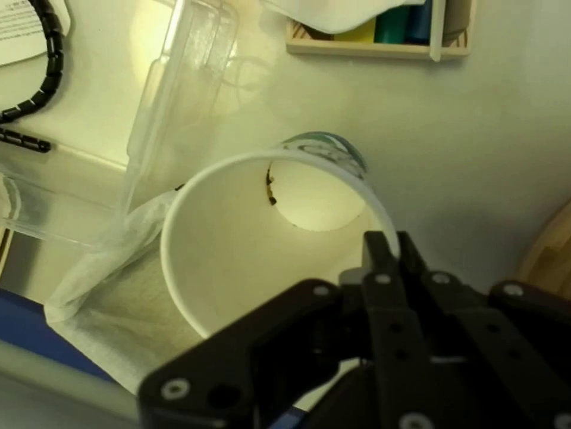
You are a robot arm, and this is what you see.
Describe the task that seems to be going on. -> The robot gripper seems to be grasping a paper cup by its rim, perhaps to pick it up or move it.
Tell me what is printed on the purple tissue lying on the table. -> The tissue on the table is white rather than purple, and no print is visible on it.
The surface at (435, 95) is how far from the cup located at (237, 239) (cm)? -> about 25.0 centimeters
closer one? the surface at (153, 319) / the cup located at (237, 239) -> the cup located at (237, 239)
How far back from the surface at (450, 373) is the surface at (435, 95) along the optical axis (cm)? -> about 28.0 centimeters
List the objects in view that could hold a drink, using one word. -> Cup
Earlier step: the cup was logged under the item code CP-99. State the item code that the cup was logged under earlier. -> CP-99
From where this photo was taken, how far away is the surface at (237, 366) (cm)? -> about 9.2 centimeters
